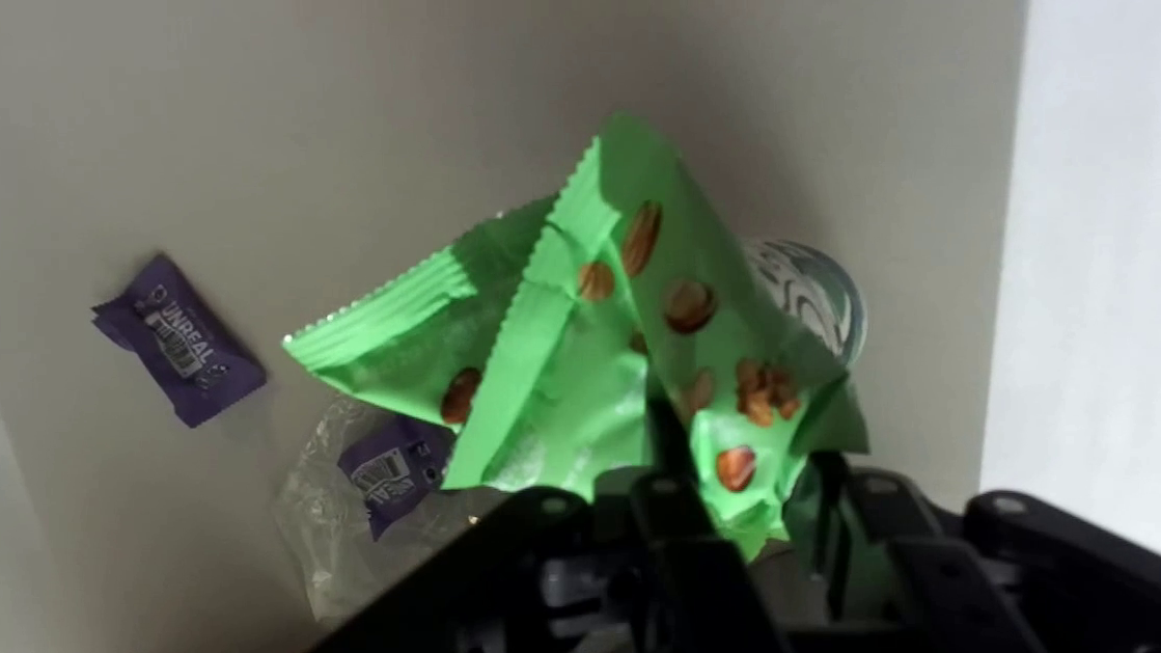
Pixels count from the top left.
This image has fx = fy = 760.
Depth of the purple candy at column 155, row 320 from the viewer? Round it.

35 cm

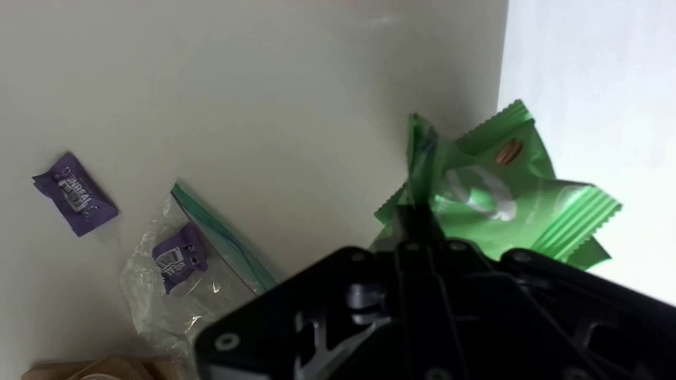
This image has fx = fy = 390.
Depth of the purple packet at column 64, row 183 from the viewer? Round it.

37 cm

